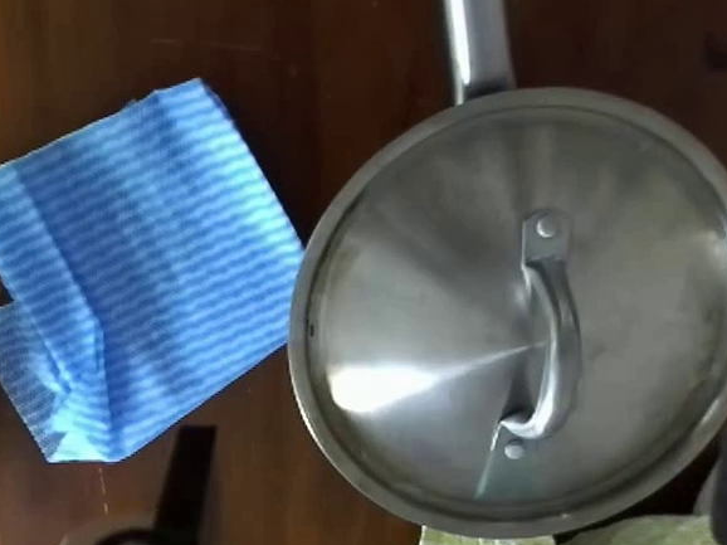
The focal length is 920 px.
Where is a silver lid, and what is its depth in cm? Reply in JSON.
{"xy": [415, 314], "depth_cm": 37.4}
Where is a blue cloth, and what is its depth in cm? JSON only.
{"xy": [146, 276], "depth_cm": 43.6}
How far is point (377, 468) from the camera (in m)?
0.408
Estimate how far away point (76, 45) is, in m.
0.413
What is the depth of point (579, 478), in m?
0.402
